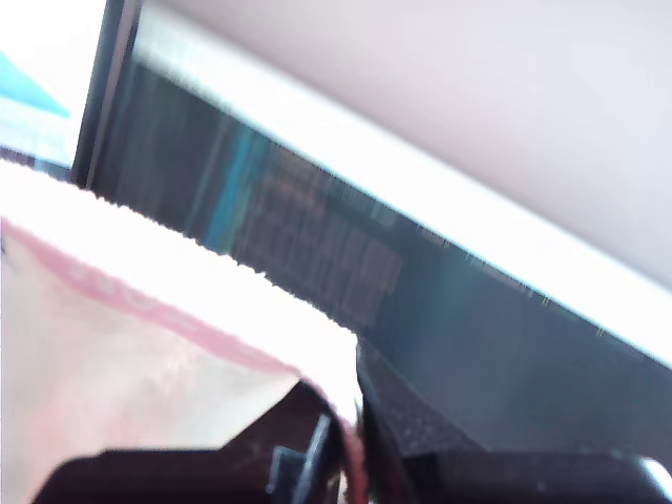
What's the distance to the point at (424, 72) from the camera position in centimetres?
35.5
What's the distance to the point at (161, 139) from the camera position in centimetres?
41.4
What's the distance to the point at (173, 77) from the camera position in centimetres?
39.9
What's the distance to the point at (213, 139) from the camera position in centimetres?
40.0
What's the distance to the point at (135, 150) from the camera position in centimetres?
42.5
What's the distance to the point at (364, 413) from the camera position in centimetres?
9.8
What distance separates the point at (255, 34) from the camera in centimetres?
38.3
